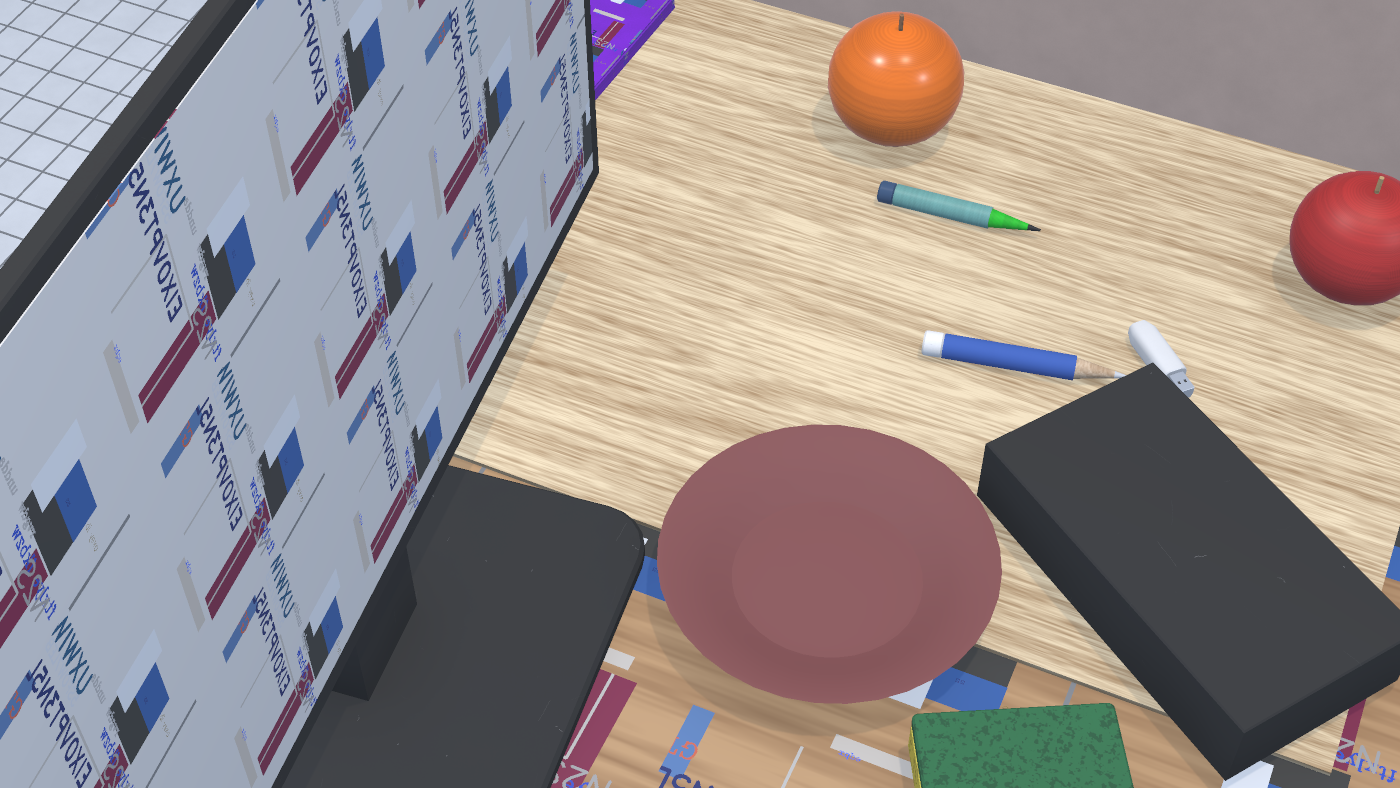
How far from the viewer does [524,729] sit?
87.3cm

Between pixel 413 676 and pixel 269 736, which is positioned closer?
pixel 269 736

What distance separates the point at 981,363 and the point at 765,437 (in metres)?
0.130

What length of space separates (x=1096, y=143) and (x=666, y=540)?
38.5 cm

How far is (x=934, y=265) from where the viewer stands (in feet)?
3.514

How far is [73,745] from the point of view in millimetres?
598

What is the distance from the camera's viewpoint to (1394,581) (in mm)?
937

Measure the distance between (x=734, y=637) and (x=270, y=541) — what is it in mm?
263

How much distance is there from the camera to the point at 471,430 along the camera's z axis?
99.5 centimetres

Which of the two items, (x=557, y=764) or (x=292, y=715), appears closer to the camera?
(x=292, y=715)

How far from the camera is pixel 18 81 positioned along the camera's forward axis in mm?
2400

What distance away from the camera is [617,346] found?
1032 millimetres

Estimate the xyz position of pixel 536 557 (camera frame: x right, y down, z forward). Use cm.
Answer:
(-7.7, 7.7, 93.4)

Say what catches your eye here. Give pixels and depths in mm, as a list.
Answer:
- box [1193, 567]: 889 mm
- plug [1159, 354]: 1012 mm

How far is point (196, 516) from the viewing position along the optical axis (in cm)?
64.4

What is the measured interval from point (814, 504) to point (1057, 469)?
11.8 centimetres

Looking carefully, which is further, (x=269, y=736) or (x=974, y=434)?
(x=974, y=434)

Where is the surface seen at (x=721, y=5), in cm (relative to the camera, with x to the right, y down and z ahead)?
(1.3, -23.9, 121.8)
